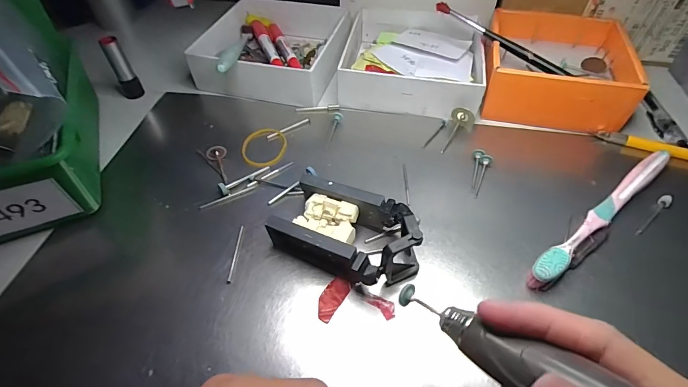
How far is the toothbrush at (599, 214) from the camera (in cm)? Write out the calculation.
Opposite edges: (528, 287), (664, 151)
Actual size across the view ≈ 13.6 cm
Size in the image = sqrt((664 - 528)^2 + (287 - 151)^2) = 192 px
Focal length ≈ 370 px
Distance from the camera = focal length * actual size / size in the image = 370 * 13.6 / 192 = 26.2 cm
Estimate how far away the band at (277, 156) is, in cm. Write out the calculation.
Opposite edges: (240, 148), (287, 148)
Actual size across the view ≈ 4.1 cm
Size in the image = 287 - 240 = 47 px
Distance from the camera = focal length * actual size / size in the image = 370 * 4.1 / 47 = 32.3 cm
